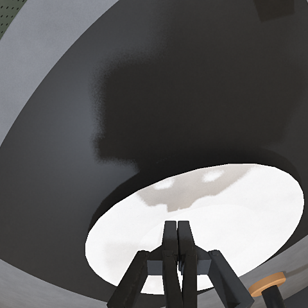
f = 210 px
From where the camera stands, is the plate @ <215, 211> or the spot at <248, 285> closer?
The plate @ <215, 211>

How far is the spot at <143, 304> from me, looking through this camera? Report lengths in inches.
13.0 inches

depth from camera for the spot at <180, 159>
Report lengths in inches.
5.8 inches

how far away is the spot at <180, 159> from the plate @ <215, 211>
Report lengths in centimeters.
6.9 centimeters

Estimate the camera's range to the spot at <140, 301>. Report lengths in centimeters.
31.7 centimeters

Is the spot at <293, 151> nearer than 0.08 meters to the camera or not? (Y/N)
N

